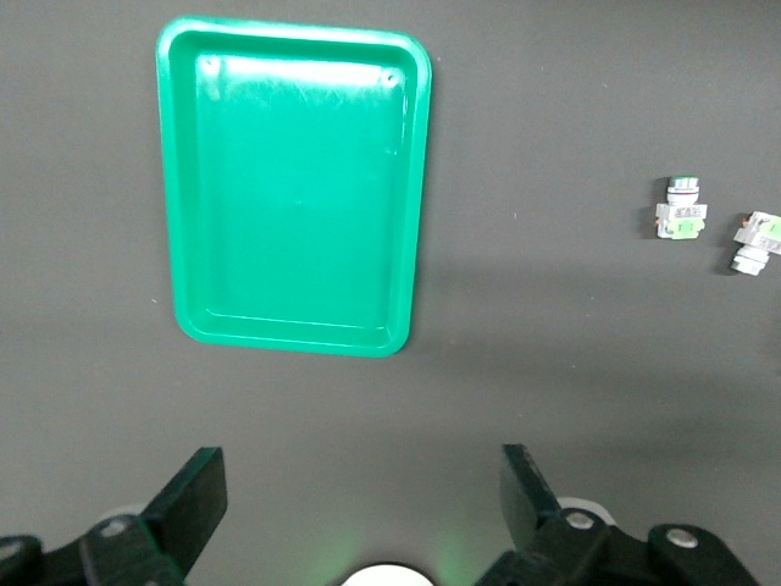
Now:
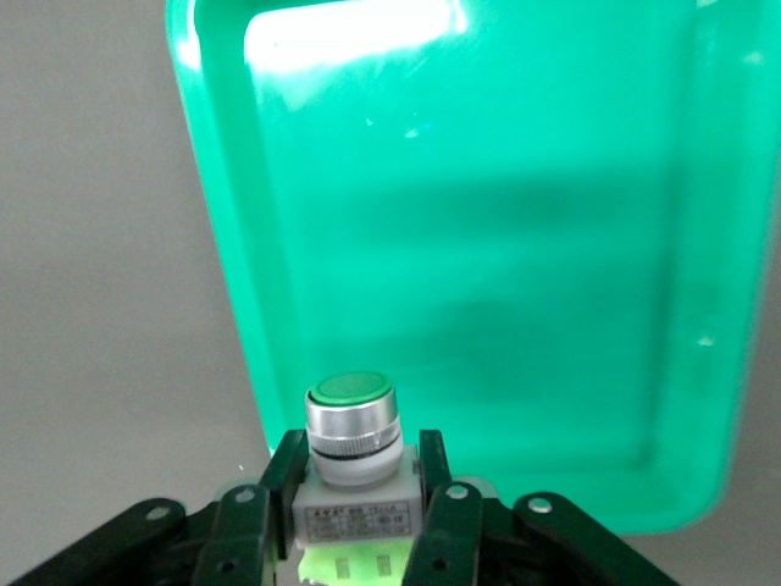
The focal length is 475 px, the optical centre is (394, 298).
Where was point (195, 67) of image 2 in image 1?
[167, 71]
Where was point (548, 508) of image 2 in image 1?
on the gripper
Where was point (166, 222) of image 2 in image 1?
[138, 144]
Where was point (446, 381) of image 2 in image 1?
[276, 257]
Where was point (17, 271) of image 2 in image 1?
[46, 156]
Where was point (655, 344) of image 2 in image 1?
[384, 252]
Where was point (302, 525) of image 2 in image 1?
moved
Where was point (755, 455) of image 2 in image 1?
[437, 326]
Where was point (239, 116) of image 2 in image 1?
[186, 97]
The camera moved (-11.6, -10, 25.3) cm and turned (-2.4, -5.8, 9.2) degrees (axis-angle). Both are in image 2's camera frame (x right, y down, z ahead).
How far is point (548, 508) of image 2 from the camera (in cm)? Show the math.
Match in image 1: it moves with the camera, so can't triangulate
Depth by eye ≈ 10.8 cm
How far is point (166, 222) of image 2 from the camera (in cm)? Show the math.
Match in image 1: (138, 144)
Lens distortion: small
With the camera's turn undone = (138, 144) rotated by (2.4, 5.8, -9.2) degrees = (173, 168)
Parallax in y = 168 - 222 = -54 px
Pixels from centre = 168 - 298 = -130 px
Depth = (focal length * move down - pixels from centre * move ahead) / parallax = (475 * (-10) - (-130) * 25.3) / (-54) = (-4750 - (-3289)) / (-54) = -1461 / (-54) = 27.1 cm
